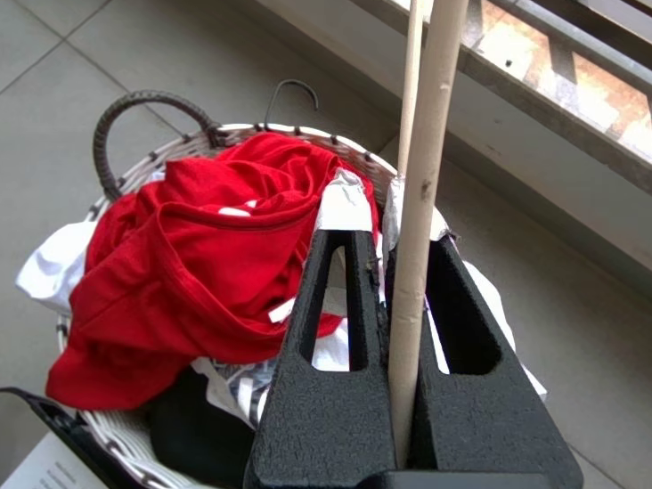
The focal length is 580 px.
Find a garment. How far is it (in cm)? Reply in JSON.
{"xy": [195, 264], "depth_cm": 43.7}
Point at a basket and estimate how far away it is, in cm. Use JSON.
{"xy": [120, 429], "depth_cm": 50.4}
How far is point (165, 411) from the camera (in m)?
0.502
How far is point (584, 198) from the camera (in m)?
0.734
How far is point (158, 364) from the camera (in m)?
0.478
